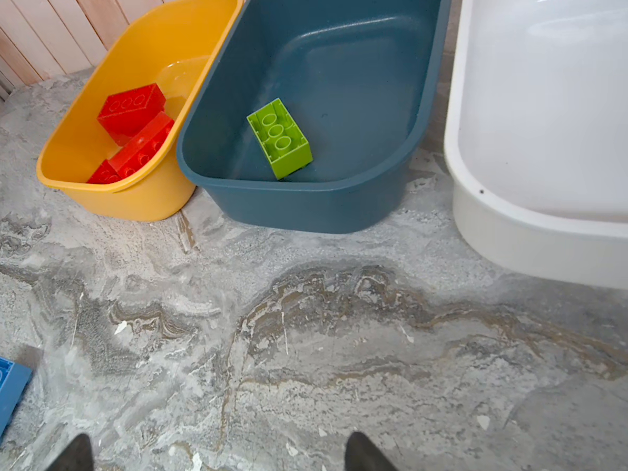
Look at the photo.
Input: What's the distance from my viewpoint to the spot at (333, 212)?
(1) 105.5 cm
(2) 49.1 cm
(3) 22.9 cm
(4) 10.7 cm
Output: (3)
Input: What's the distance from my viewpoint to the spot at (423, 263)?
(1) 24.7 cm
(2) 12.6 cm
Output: (1)
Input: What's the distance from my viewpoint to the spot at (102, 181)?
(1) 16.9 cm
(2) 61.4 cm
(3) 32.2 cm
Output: (3)
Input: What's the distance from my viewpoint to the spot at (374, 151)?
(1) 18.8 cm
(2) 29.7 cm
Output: (2)
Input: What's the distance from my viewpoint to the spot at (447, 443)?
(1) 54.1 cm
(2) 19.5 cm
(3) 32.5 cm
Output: (2)
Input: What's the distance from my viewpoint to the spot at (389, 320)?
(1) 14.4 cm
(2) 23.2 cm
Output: (2)
